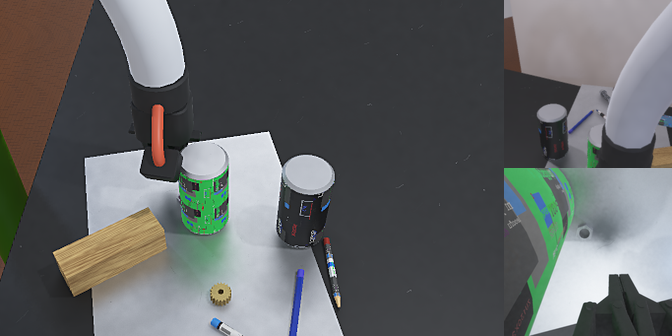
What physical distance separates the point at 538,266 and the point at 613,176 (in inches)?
3.79

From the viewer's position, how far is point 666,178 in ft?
0.338

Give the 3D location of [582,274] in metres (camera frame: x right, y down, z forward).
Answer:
(-0.006, 0.024, 0.146)

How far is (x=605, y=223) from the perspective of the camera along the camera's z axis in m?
0.120

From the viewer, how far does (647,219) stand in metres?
0.118

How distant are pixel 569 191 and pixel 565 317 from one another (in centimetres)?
15.3

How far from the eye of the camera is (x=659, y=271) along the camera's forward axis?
14.3 cm

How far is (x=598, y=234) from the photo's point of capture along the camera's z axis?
12.4 cm

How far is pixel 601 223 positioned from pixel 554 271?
0.068 meters

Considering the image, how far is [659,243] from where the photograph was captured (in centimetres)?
12.8

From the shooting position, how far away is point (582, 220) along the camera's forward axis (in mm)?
118

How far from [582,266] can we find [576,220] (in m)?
0.048

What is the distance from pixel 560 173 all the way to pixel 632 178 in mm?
52

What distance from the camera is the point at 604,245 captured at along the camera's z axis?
0.424 feet

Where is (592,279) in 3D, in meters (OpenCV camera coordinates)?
(0.005, 0.029, 0.149)

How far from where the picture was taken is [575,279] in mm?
149

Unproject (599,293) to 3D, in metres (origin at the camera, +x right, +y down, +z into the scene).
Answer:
(0.013, 0.047, 0.159)
